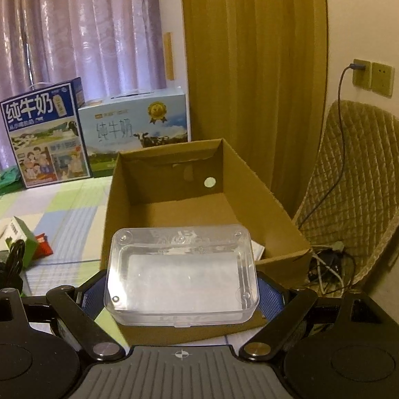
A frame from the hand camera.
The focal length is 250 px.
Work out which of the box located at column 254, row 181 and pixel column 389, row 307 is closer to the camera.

box located at column 254, row 181

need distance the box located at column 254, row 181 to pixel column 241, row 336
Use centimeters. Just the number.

22.2

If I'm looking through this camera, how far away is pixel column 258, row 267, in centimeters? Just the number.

23.4

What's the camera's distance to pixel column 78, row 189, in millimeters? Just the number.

629

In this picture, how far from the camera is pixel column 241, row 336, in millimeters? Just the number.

294

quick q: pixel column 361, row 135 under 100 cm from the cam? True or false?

True

